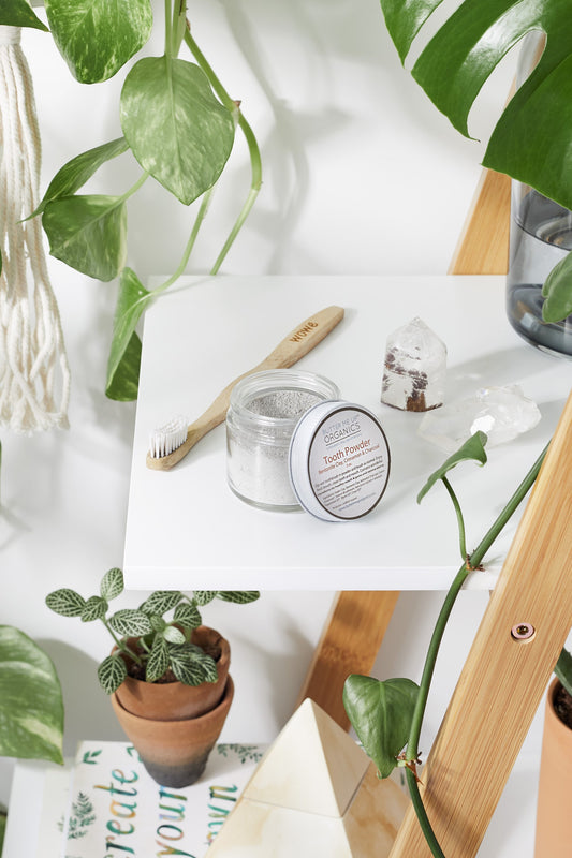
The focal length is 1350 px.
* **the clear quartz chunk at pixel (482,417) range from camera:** 75.9 centimeters
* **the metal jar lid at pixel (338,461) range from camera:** 69.9 centimeters
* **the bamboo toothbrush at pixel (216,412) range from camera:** 78.2 centimeters
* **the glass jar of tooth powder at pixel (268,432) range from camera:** 71.6 centimeters
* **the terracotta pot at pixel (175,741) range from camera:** 97.9 centimeters
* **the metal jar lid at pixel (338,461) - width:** 6.2 centimeters
